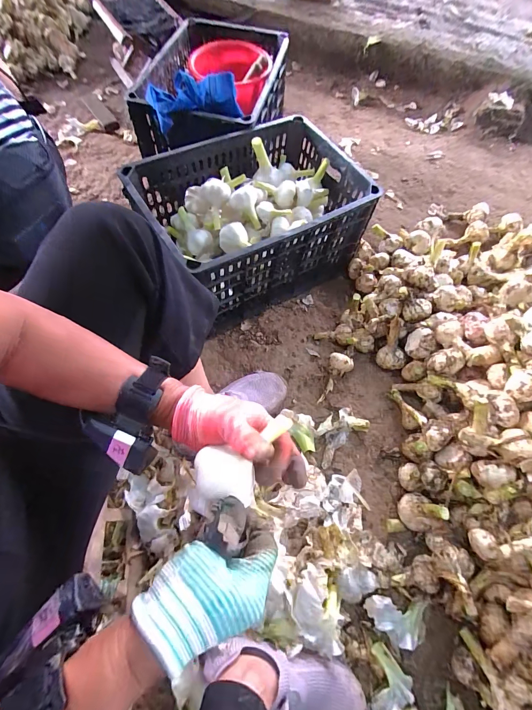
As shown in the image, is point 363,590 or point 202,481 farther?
point 363,590

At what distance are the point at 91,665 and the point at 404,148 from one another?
4.087ft

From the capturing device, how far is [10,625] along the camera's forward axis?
0.235 metres

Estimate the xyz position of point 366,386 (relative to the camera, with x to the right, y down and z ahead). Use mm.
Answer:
(210, 66, 659)

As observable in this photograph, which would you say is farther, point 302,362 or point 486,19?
point 486,19

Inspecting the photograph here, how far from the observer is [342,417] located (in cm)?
60.1

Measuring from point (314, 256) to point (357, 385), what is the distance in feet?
0.965

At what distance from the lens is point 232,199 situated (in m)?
0.632

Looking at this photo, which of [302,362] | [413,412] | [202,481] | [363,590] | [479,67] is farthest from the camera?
[479,67]

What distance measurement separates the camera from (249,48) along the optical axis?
0.759 meters

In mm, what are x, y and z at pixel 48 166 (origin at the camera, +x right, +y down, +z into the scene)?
(-384, -333, 555)

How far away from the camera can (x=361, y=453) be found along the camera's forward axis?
1.980 ft

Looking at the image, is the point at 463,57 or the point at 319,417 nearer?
the point at 319,417

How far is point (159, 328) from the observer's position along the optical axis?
0.382m

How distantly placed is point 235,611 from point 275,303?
2.006ft

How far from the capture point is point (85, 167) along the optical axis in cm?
90.3

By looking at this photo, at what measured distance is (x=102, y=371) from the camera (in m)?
0.294

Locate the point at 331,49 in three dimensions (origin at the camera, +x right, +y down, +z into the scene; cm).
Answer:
(20.1, -93.5, 96.3)

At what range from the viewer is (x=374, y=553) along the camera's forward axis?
20.69 inches

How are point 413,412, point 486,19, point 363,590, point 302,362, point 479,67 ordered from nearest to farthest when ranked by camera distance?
point 363,590 < point 413,412 < point 302,362 < point 479,67 < point 486,19

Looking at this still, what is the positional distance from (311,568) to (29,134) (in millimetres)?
865

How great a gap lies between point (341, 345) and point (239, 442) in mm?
483

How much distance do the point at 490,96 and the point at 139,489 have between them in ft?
4.623
